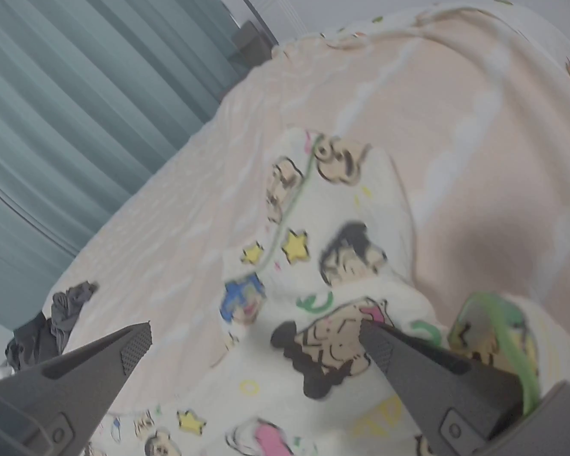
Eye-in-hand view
Which lies at the greater depth: point x=187, y=291 or point x=235, y=161?
point x=235, y=161
i need the depth for point x=101, y=66
Report lengths in centimeters.
70.1
Depth of point x=173, y=203 from the viewer? Report lengths in centimeters.
47.7
How much is the distance from point x=200, y=255 to point x=187, y=291? Report lengths in centimeters.
5.1
